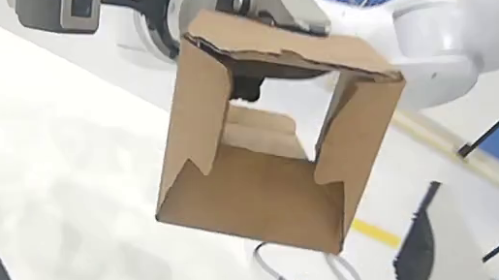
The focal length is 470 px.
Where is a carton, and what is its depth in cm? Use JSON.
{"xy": [236, 169], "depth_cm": 19.4}
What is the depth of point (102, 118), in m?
0.60
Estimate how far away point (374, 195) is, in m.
2.44
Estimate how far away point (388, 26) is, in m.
0.44
